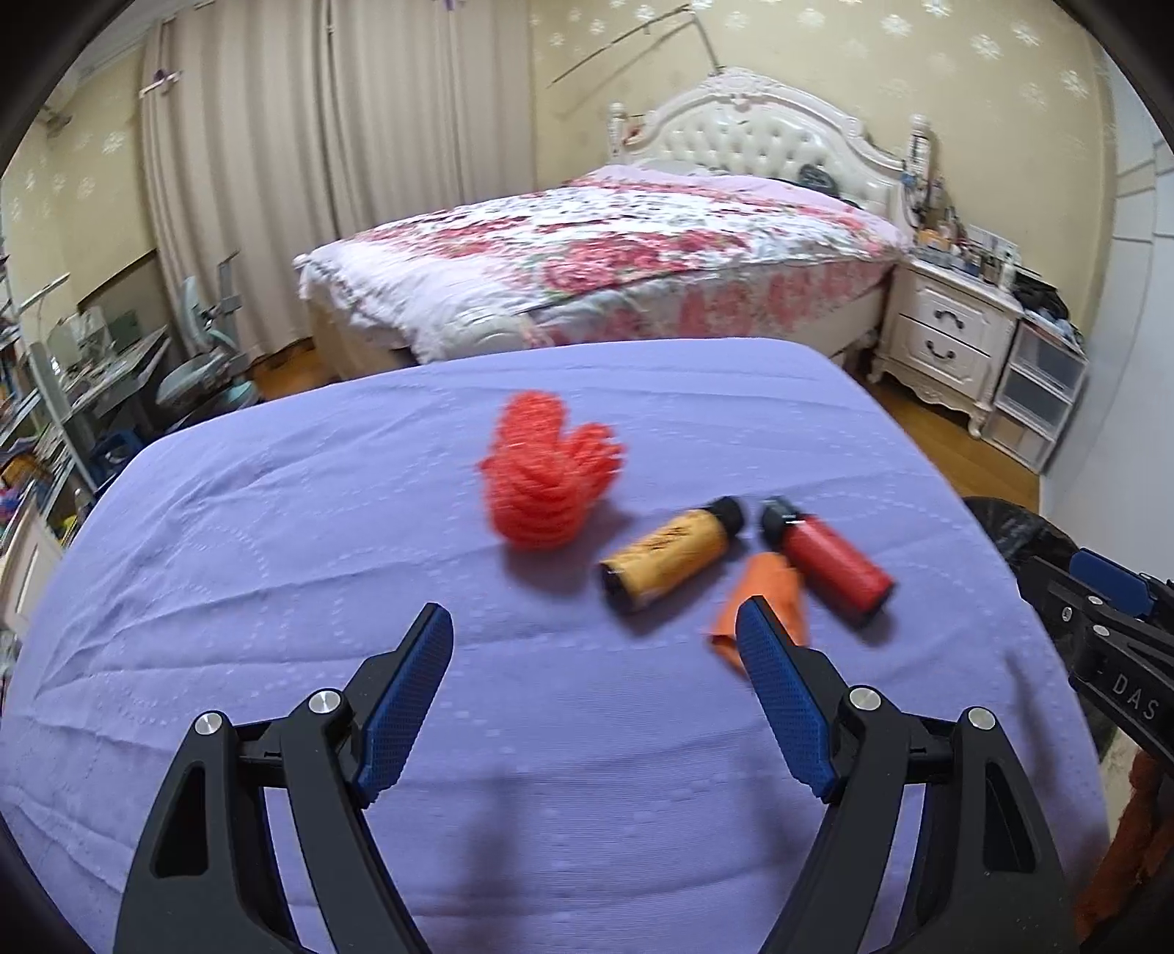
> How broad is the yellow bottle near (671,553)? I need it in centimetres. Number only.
2.3
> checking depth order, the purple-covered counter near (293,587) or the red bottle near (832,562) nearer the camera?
red bottle
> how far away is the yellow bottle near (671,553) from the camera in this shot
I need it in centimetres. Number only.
17.4
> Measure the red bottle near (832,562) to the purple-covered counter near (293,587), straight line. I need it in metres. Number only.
0.254
